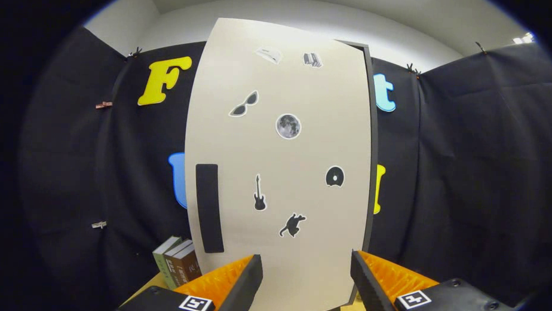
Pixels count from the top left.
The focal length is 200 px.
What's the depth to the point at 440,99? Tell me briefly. Looks like 71.1 cm.
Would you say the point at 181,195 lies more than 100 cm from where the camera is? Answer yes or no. no
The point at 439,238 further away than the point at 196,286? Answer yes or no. yes
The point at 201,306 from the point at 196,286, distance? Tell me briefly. Somewhere around 3.0 cm.
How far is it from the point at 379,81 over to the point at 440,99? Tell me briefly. roughly 35.6 cm
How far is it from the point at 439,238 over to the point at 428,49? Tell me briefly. 149.4 cm
